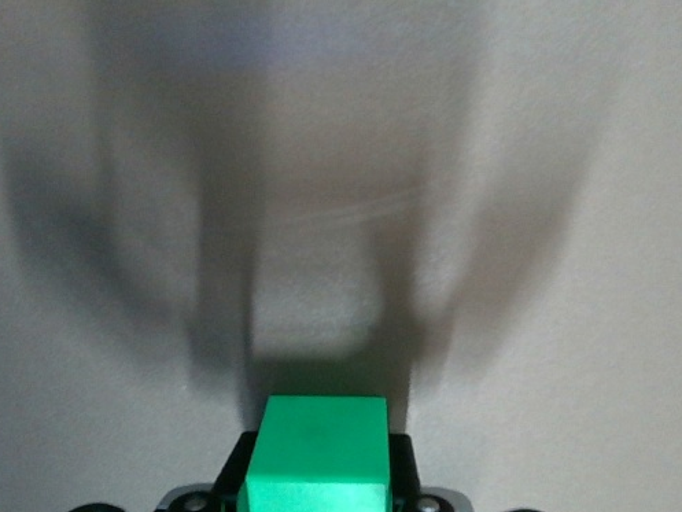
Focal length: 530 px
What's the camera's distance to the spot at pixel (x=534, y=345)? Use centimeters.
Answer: 15.0
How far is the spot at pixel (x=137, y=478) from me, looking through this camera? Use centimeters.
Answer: 17.6
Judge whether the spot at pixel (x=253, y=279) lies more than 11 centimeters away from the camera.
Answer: yes
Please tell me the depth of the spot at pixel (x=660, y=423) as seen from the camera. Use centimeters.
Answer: 15.5
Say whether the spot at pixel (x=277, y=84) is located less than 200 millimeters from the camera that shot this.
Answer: yes
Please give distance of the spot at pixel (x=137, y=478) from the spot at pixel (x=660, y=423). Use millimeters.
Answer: 169
